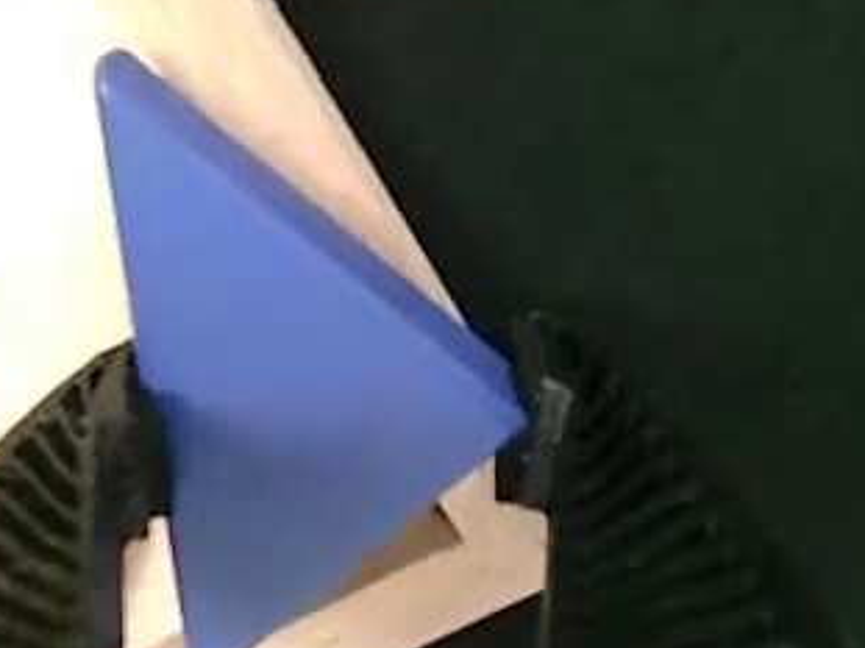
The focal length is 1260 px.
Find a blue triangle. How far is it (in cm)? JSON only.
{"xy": [271, 374], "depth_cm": 11.6}
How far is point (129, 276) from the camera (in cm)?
11.4
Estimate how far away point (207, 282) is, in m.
0.113
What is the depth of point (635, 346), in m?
0.131
